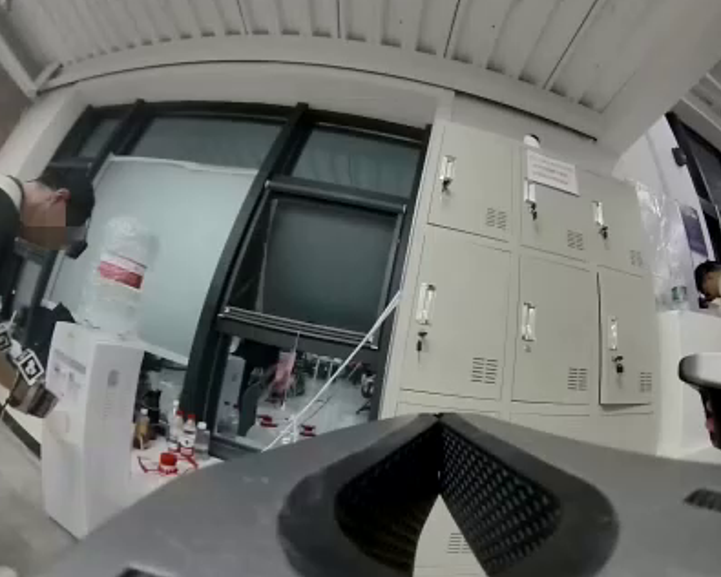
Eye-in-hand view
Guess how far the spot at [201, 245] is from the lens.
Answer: 1682 millimeters
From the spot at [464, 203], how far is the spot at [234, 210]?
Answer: 1483 millimeters
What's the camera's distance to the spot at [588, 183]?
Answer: 774 millimeters
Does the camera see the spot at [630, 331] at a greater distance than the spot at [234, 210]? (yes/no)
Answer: No
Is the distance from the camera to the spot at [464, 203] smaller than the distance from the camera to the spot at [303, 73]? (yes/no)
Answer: Yes
